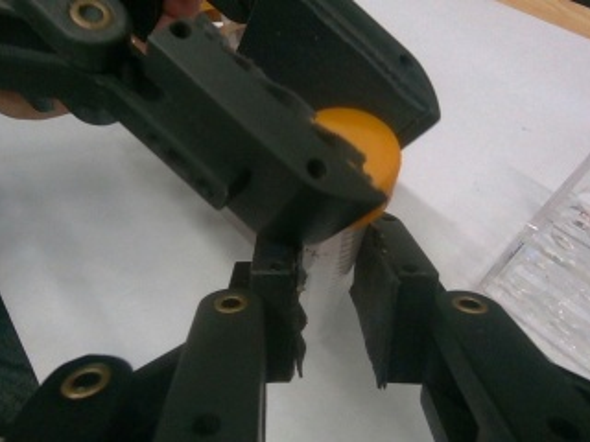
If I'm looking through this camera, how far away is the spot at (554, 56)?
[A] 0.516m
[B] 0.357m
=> B
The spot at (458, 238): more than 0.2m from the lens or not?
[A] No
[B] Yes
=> B
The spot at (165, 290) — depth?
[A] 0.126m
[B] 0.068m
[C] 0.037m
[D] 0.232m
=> D
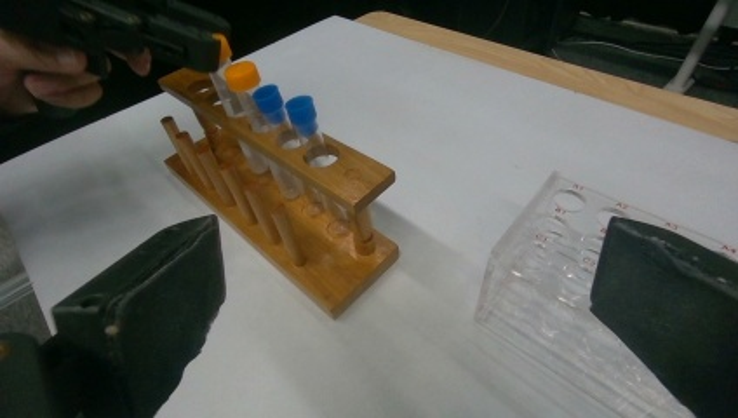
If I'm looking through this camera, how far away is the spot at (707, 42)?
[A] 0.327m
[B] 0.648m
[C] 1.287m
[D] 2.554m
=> C
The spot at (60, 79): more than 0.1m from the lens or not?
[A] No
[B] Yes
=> B
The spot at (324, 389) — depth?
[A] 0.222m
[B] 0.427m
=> A
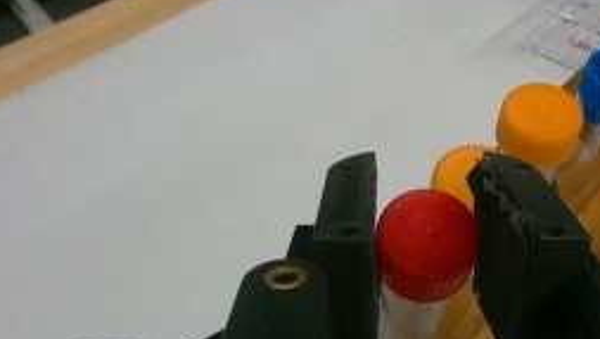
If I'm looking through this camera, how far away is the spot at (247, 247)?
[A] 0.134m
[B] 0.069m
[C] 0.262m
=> C
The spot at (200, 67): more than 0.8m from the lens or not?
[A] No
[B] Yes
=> A
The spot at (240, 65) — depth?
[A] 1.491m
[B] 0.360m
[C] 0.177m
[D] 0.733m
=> B
